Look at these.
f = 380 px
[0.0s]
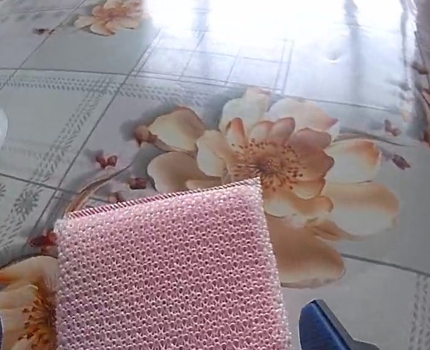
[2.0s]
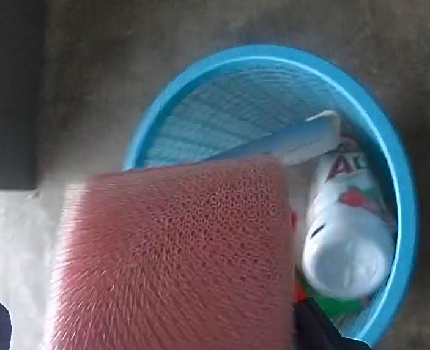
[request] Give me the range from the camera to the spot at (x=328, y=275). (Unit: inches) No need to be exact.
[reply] 9
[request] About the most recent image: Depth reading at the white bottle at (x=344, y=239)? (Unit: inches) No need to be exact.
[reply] 9
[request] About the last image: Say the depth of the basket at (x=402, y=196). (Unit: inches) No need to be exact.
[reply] 7
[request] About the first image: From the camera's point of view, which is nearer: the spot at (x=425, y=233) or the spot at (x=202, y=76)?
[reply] spot at (x=425, y=233)
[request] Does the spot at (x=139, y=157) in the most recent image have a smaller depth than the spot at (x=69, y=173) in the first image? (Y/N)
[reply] N.
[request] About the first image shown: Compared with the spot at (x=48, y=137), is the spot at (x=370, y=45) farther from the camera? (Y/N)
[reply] Y.
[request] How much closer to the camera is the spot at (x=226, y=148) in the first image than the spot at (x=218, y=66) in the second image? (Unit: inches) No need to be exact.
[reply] 3
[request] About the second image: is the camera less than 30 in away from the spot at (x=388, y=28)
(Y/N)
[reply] Y.
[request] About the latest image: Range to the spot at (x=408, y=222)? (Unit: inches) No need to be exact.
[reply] 7
